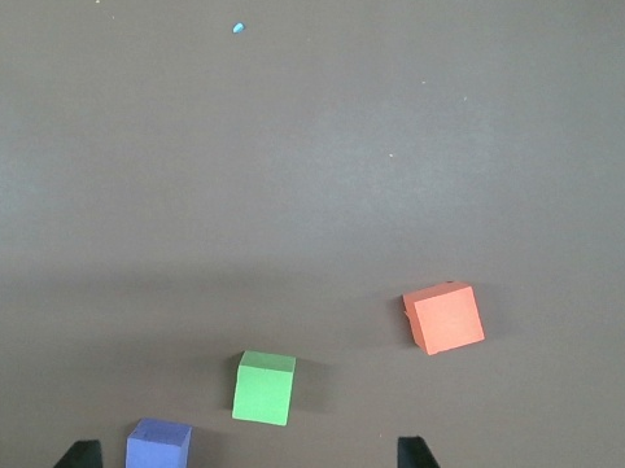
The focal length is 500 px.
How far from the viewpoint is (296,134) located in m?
0.57

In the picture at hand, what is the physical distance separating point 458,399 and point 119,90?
52.8cm

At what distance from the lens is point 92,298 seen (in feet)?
1.88

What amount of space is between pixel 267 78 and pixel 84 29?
0.21m

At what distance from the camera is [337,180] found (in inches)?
22.55

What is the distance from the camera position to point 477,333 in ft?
1.71

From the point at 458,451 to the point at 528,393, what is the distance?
0.350 feet

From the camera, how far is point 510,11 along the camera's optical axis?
1.865 feet

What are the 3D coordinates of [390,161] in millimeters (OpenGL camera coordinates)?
(87, 81, -573)

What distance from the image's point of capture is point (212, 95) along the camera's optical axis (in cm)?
56.6

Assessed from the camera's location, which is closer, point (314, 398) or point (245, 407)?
point (245, 407)

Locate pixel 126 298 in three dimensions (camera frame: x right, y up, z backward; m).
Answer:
(-0.218, -0.076, -0.573)

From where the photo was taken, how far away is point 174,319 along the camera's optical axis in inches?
22.65

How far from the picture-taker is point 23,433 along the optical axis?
0.58 m

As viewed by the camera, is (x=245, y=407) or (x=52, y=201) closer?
(x=245, y=407)

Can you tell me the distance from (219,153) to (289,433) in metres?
0.34

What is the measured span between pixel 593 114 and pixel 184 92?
453 mm

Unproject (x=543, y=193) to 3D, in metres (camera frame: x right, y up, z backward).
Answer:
(0.258, 0.044, -0.577)

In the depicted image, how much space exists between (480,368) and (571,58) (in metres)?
0.36

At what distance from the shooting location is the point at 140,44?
562mm
